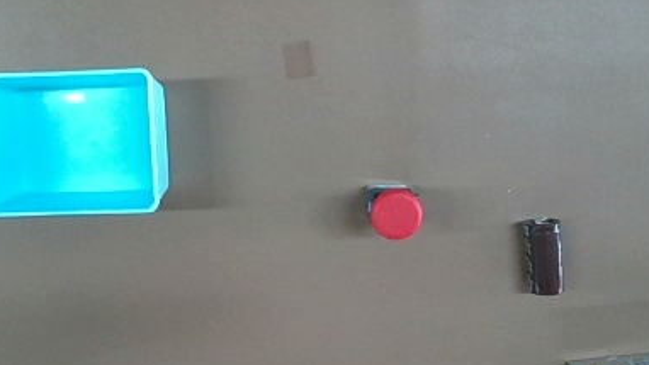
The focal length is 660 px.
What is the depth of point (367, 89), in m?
0.56
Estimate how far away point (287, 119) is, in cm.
56.0
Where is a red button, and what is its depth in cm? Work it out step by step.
Pixel: (398, 209)
Opposite edges: (371, 213), (422, 213)
Apparent size = 422 - 371 = 51 px
Real size ~ 3.8 cm
Depth = focal length * real size / apparent size = 660 * 3.8 / 51 = 49.2 cm
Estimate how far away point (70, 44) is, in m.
0.56
